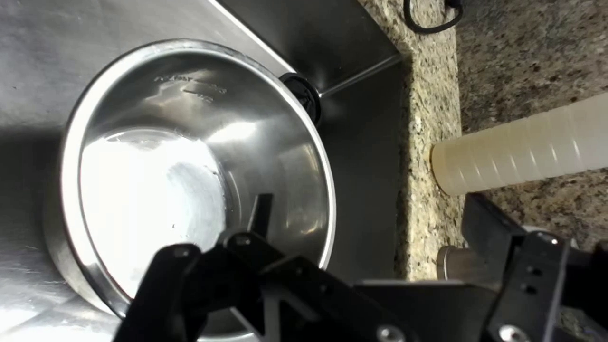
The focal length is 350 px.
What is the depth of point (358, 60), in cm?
45.2
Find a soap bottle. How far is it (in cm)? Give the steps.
Location: (518, 145)
Edge pixels: (517, 120), (534, 180)
Size in pixels = √((534 - 517)² + (180 - 120)²) = 62 px
Actual size ≈ 5.8 cm
Distance from the camera = focal length × actual size / size in pixels = 350 × 5.8 / 62 = 32.7 cm
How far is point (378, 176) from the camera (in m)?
0.366
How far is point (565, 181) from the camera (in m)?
0.352
